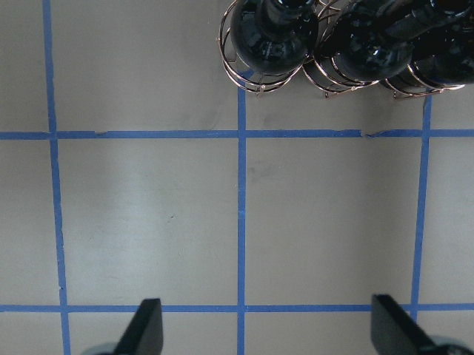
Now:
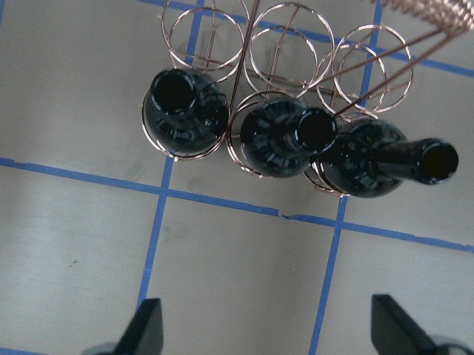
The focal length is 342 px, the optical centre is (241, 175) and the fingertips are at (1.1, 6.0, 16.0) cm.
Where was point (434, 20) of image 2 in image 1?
out of view
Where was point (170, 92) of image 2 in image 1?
out of view
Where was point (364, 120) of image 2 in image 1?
out of view
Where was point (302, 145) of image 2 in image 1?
[438, 11]
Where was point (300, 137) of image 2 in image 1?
[434, 5]
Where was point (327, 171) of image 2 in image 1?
[423, 69]
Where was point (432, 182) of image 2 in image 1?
out of view
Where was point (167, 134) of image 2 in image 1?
[259, 55]
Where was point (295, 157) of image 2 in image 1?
[399, 49]
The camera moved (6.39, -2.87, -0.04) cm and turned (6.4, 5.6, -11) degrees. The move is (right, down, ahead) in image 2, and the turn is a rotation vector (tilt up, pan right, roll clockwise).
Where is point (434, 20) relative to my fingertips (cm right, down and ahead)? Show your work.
Match in image 1: out of view, so can't triangulate
Depth ≈ 14.2 cm
Right of the camera = (x - centre x) × depth / focal length = (434 - 241) × 14.2 / 342 = 8.0 cm
Down from the camera = (y - centre y) × depth / focal length = (20 - 175) × 14.2 / 342 = -6.4 cm
Offset = (right, down, depth) - fingertips = (8.0, -6.4, 14.2) - (1.1, 6.0, 16.0) = (6.9, -12.4, -1.8) cm
Between the fingers? no
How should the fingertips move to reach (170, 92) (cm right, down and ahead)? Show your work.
Match in image 1: out of view, so can't triangulate
Depth ≈ 19.2 cm
Right of the camera = (x - centre x) × depth / focal length = (170 - 241) × 19.2 / 342 = -4.0 cm
Down from the camera = (y - centre y) × depth / focal length = (92 - 175) × 19.2 / 342 = -4.7 cm
Offset = (right, down, depth) - fingertips = (-4.0, -4.7, 19.2) - (1.1, 6.0, 16.0) = (-5.1, -10.7, 3.2) cm
Between the fingers? no
